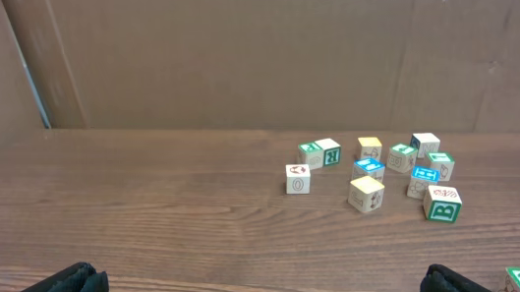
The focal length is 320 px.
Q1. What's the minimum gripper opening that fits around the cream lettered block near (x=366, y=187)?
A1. 39 mm

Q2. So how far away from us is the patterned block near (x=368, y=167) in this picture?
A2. 424 mm

